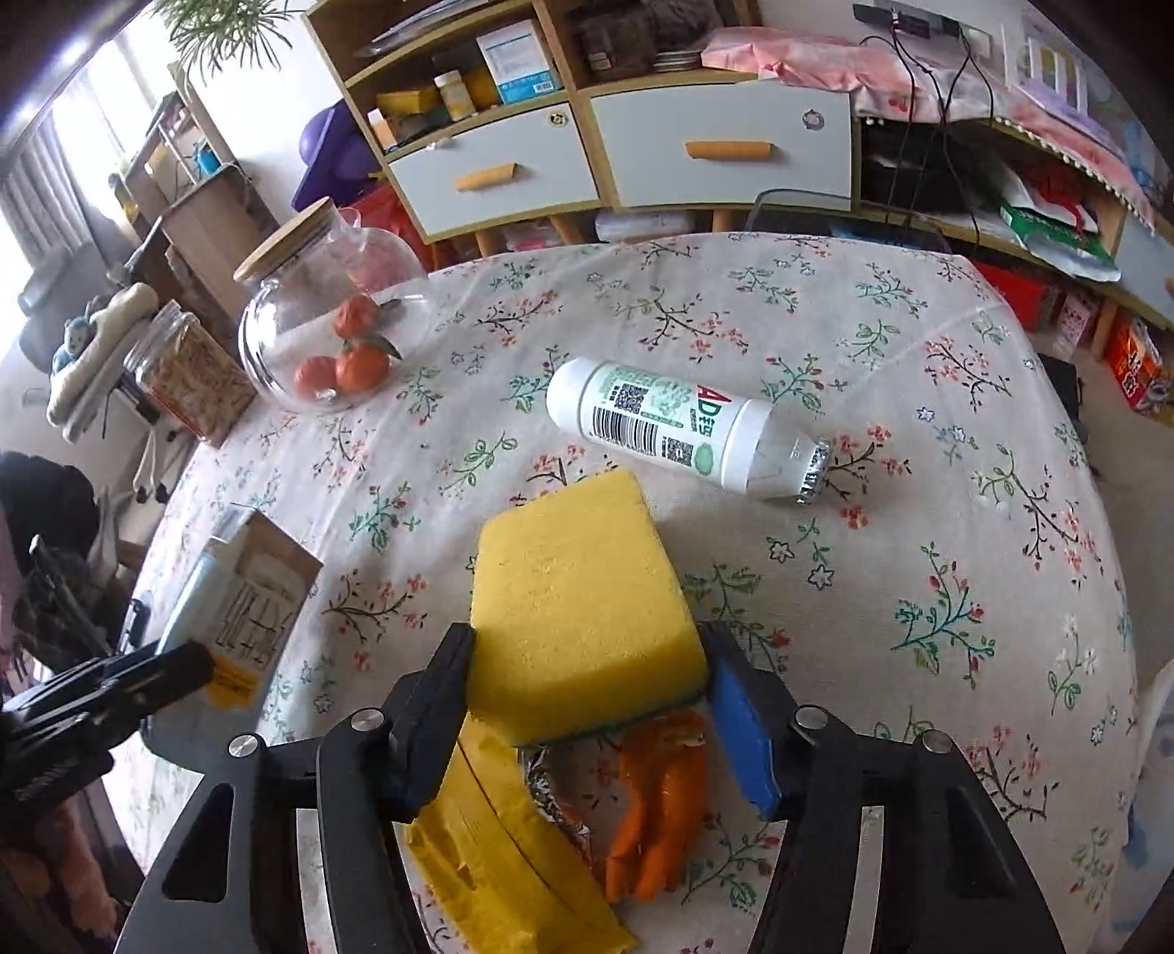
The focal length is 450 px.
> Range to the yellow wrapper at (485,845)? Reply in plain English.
Measured from the camera, the yellow wrapper at (485,845) is 11.3 cm away.
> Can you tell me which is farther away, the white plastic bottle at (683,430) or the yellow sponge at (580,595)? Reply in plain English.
Of the white plastic bottle at (683,430) and the yellow sponge at (580,595), the more distant from the viewpoint is the white plastic bottle.
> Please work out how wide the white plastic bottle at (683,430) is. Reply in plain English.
To fit around the white plastic bottle at (683,430), the fingers should spread 3.2 cm.
